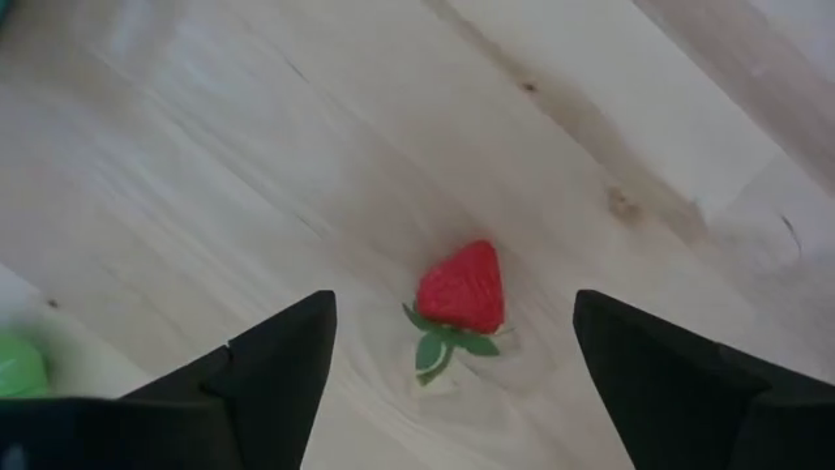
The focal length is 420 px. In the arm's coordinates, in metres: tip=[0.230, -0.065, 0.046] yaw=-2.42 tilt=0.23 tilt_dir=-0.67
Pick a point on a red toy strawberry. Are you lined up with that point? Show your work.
Red toy strawberry: pixel (459, 306)
Going straight down, the gripper lands at: (455, 283)
Error right in the picture ~ 0.002 m
Error up in the picture ~ -0.007 m
Picture right, in the arm's axes = (cos(yaw), sin(yaw)) = (cos(-2.42), sin(-2.42)) = (-0.751, -0.661)
Picture up, in the arm's axes = (-sin(yaw), cos(yaw)) = (0.661, -0.751)
Move = error right * picture right + error up * picture up = 0.002 * (-0.751, -0.661) + (-0.007) * (0.661, -0.751) = (-0.006, 0.004) m
Goal = tip + move = (0.230, -0.065) + (-0.006, 0.004) = (0.224, -0.061) m
Distance to move = sqrt((-0.006)**2 + 0.004**2) = 0.007 m
Lined up (within 0.02 m)? 0.007 < 0.02, so yes
